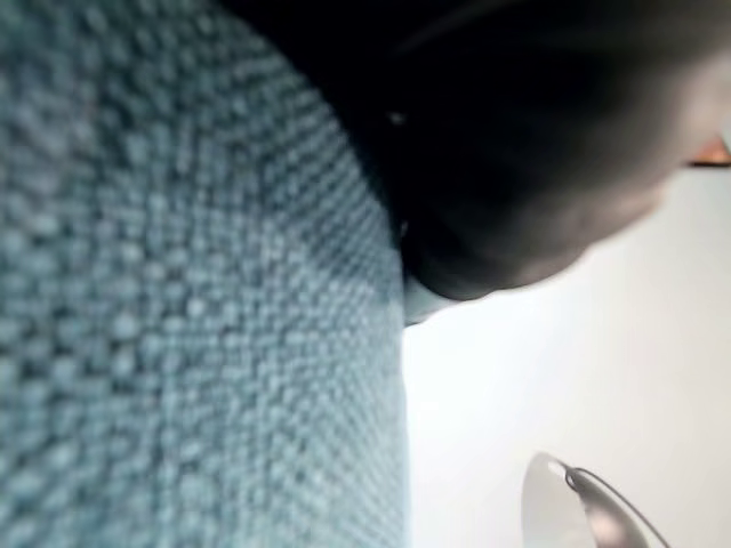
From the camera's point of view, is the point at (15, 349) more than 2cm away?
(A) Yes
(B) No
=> A
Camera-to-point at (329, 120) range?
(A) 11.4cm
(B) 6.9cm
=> B
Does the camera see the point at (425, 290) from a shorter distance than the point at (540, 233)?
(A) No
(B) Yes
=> A
